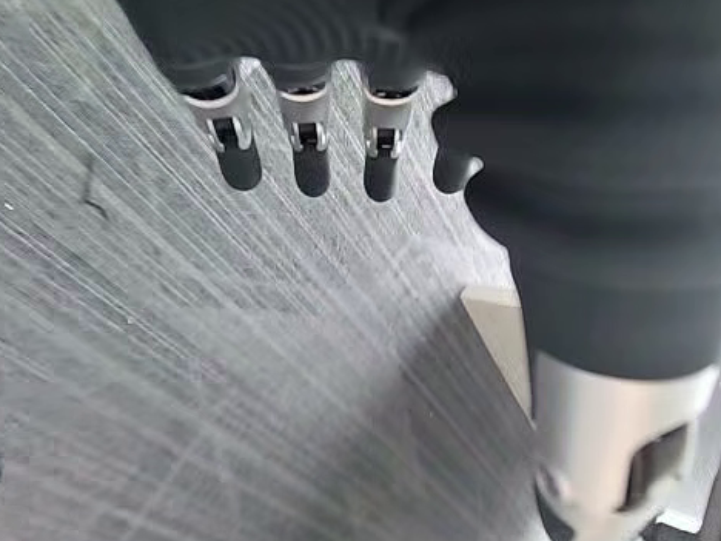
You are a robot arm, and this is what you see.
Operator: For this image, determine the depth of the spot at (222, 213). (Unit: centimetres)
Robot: 75.3 centimetres
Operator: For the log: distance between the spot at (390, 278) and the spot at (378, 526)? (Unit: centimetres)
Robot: 63.1 centimetres
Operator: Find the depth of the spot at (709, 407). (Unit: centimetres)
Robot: 91.4 centimetres
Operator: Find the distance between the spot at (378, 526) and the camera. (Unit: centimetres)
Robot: 117.7 centimetres
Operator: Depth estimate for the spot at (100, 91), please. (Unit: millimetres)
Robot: 620 millimetres
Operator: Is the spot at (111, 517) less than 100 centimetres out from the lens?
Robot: yes
